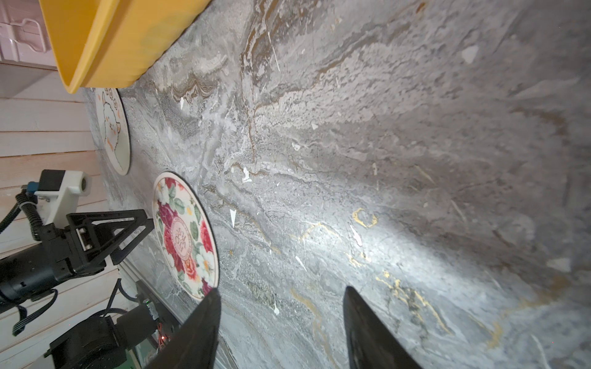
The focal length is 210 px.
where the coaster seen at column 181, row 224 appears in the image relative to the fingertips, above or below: Above
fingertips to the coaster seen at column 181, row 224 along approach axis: 17.6 cm
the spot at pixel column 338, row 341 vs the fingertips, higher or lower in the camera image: Lower
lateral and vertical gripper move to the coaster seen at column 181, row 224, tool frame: Left: 15.0 cm, down: 9.5 cm
